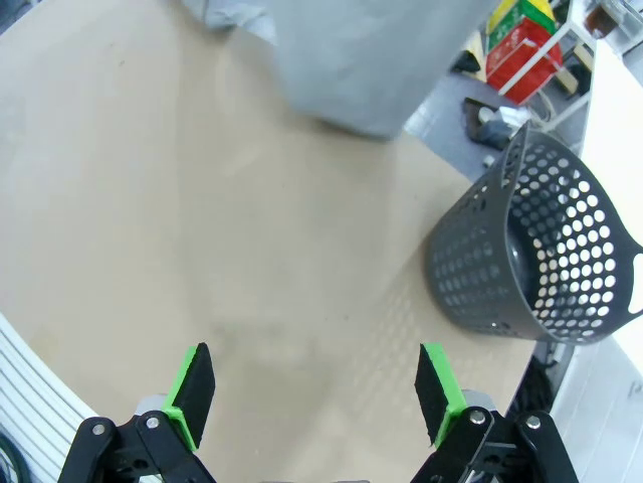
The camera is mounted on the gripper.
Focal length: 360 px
What's the depth to the black perforated basket at (532, 253)? Tell me briefly.
Somewhere near 534 millimeters.
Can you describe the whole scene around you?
You are looking down at a mostly bare beige surface with a curved edge, with your open gripper fingers at the bottom. A dark grey holed basket is at the right and something grey and cloth-like hangs into view at the top. Beyond the surface are a white frame, red, green and yellow items and other clutter, and there are pale ridged strips at the lower left.
How far off is pixel (187, 61) from whoever took this picture? Tell me briefly.
502 millimeters.
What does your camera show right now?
A dark grey basket full of round holes sits at the right of a beige surface, with a grey cloth-like object at the top and two black and green gripper fingers at the bottom.
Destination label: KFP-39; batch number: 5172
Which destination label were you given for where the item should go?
The destination label is KFP-39.
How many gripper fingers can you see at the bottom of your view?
Two.
